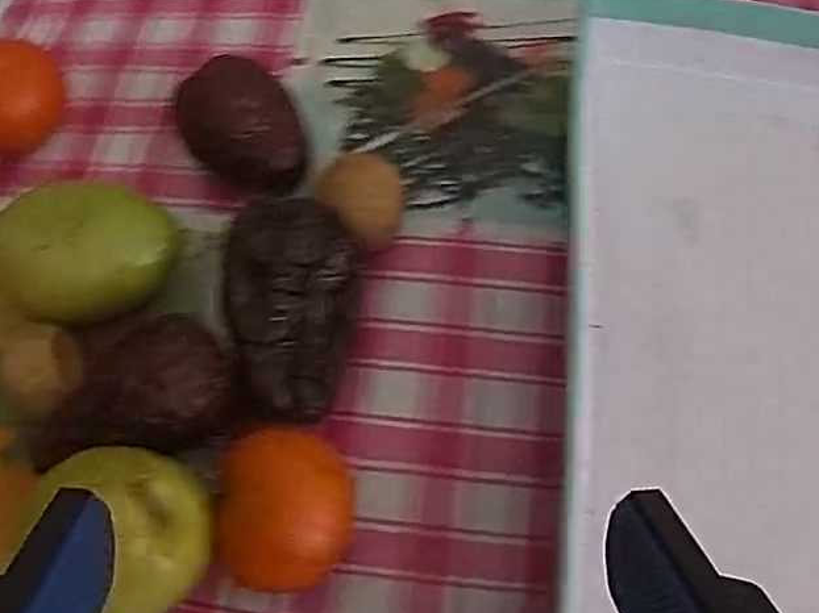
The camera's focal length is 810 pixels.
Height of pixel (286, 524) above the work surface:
2.8 centimeters.
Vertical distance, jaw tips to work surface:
5.6 centimeters.
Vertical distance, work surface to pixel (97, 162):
0.0 centimeters.
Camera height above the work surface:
18.7 centimeters.
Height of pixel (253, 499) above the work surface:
2.9 centimeters.
